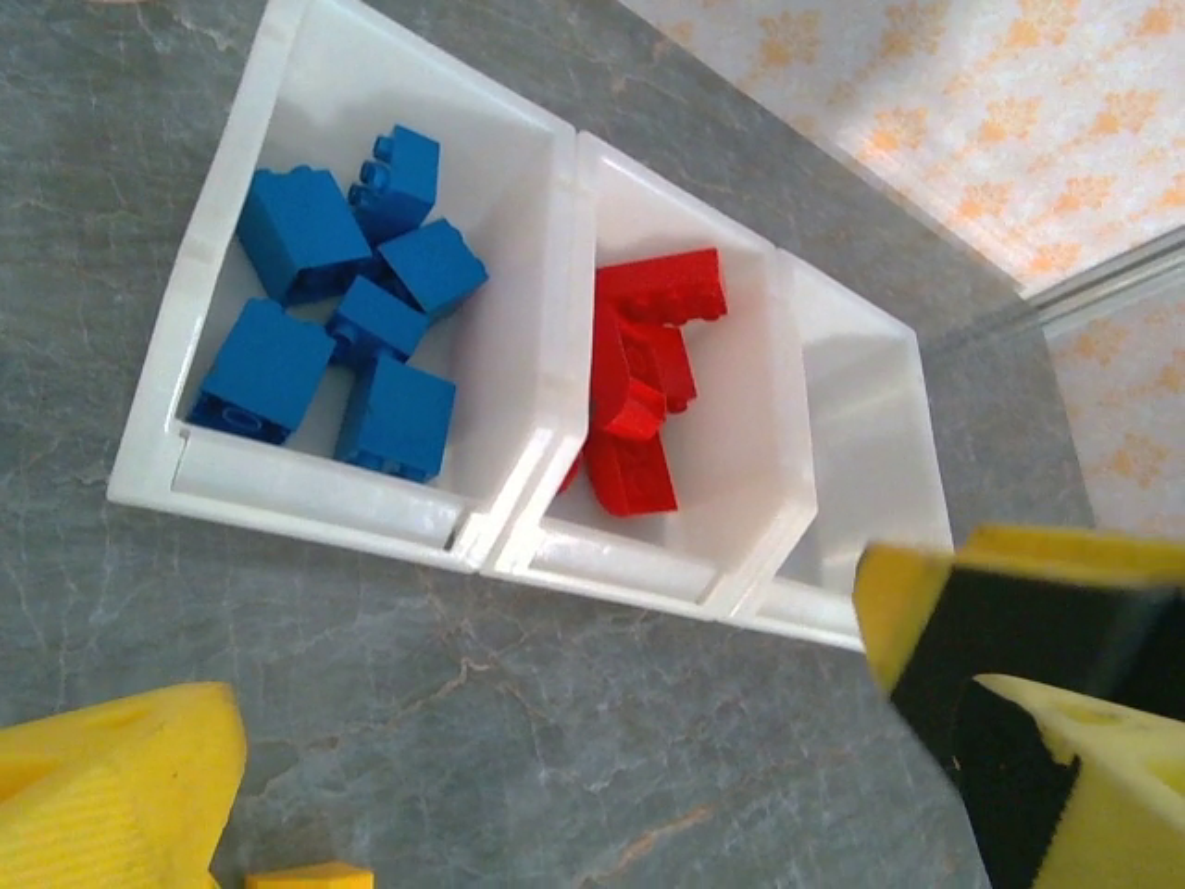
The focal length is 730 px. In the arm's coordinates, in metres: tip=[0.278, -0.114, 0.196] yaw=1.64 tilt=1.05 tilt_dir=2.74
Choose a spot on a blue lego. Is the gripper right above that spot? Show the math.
Blue lego: pixel (261, 384)
Spot straight below the gripper: (242, 754)
Offset right in the picture ≈ -0.021 m, ignoring height (the point only appears right of the landing spot because of the viewpoint)
Offset up in the picture ≈ 0.110 m
Picture right, in the arm's axes = (cos(yaw), sin(yaw)) = (cos(1.64), sin(1.64)) = (-0.069, 0.998)
Picture up, in the arm's axes = (-sin(yaw), cos(yaw)) = (-0.998, -0.069)
Move = offset right × picture right + offset up × picture up = -0.021 × (-0.069, 0.998) + 0.110 × (-0.998, -0.069) = (-0.108, -0.029) m
Goal = tip + move = (0.278, -0.114) + (-0.108, -0.029) = (0.170, -0.143) m
Length of the move = √((-0.108)² + (-0.029)²) = 0.112 m
Lined up (within 0.02 m)? 0.112 ≥ 0.02, so no
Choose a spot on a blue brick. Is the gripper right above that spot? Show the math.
Blue brick: pixel (430, 260)
Spot straight below the gripper: (242, 754)
Offset right in the picture ≈ 0.031 m
Offset up in the picture ≈ 0.183 m
Picture right, in the arm's axes = (cos(yaw), sin(yaw)) = (cos(1.64), sin(1.64)) = (-0.069, 0.998)
Picture up, in the arm's axes = (-sin(yaw), cos(yaw)) = (-0.998, -0.069)
Move = offset right × picture right + offset up × picture up = 0.031 × (-0.069, 0.998) + 0.183 × (-0.998, -0.069) = (-0.185, 0.018) m
Goal = tip + move = (0.278, -0.114) + (-0.185, 0.018) = (0.093, -0.096) m
Length of the move = √((-0.185)² + 0.018²) = 0.186 m
Lined up (within 0.02 m)? 0.186 ≥ 0.02, so no
